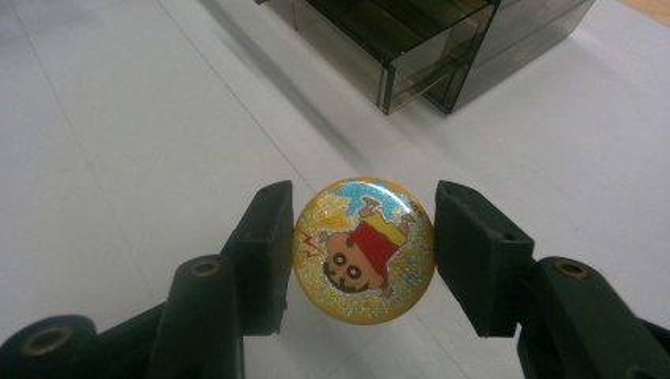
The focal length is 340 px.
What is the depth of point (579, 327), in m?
0.052
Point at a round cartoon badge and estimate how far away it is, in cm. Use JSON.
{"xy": [364, 264], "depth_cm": 8.4}
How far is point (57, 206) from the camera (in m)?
0.179
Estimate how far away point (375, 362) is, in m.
0.145
